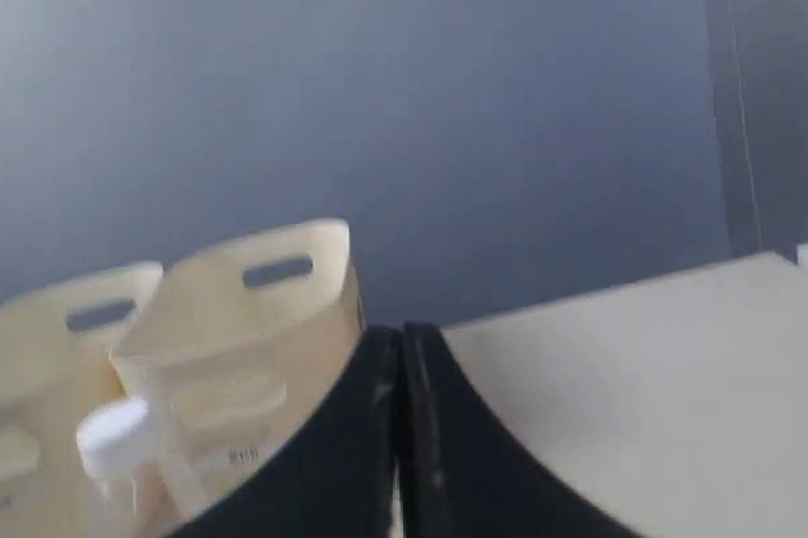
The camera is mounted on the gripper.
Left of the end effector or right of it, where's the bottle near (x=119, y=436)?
Left.
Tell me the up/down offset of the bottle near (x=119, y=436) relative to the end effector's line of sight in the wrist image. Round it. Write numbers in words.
Down six inches.
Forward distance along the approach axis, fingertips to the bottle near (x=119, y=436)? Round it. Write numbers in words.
Seven inches.
